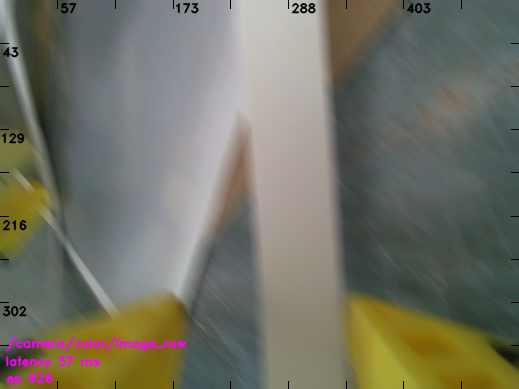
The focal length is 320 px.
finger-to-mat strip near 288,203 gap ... 1.3 inches
